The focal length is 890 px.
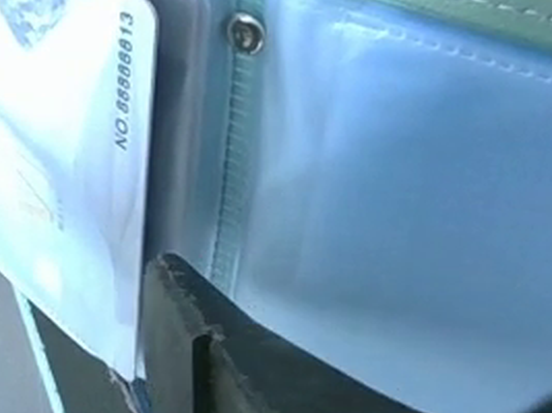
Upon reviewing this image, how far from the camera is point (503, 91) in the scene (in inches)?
4.62

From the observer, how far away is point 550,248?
12.7 centimetres

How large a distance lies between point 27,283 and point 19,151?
0.110 feet

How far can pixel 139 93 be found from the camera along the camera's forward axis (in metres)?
0.130

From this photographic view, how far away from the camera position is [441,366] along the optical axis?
142mm

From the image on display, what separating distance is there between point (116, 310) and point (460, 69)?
7.6 cm

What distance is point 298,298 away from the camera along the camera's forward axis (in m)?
0.143

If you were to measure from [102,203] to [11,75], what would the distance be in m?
0.030

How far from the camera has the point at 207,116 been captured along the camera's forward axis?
0.439ft

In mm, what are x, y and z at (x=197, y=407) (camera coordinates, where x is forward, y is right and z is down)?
(93, -8, 21)

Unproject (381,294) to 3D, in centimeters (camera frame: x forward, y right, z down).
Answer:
(13.8, 1.4, 1.3)

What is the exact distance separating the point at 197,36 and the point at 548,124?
1.81 inches

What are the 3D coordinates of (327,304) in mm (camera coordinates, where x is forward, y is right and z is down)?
(141, 7, 15)

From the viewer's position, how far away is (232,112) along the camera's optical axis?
13.3 centimetres

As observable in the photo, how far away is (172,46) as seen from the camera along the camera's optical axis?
12.8cm

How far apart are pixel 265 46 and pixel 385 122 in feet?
0.063

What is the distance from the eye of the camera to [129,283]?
154mm
